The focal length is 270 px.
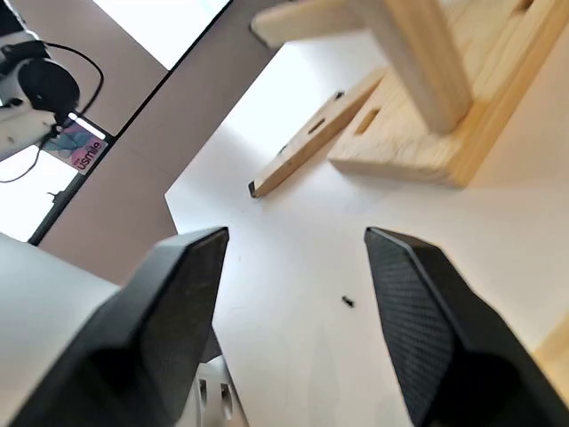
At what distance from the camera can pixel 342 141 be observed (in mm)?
283

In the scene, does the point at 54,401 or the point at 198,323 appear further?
the point at 198,323

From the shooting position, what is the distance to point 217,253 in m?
0.090

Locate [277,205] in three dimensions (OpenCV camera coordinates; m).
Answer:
(-0.014, -0.027, 0.347)

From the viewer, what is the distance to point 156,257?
68 mm

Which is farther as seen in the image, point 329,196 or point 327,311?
point 329,196

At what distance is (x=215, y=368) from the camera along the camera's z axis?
24.2 cm

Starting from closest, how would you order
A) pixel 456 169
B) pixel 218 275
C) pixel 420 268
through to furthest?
pixel 420 268
pixel 218 275
pixel 456 169

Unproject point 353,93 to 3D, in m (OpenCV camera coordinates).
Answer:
(0.080, -0.163, 0.333)

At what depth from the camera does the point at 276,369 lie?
8.25 inches

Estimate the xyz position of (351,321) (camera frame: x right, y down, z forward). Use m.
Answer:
(0.044, 0.066, 0.188)

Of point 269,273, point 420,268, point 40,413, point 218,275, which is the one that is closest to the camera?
point 40,413

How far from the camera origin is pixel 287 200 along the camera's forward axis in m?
0.335

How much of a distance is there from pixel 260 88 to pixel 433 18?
0.706m

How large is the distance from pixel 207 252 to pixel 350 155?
0.211 metres

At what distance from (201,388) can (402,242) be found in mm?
212

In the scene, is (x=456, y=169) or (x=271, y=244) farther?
(x=271, y=244)

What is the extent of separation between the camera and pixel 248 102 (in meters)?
0.764

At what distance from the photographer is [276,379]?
20.5 centimetres

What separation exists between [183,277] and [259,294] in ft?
0.708

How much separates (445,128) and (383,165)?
0.052 meters

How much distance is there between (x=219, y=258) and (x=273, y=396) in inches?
6.11

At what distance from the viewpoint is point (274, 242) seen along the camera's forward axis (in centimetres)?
30.7
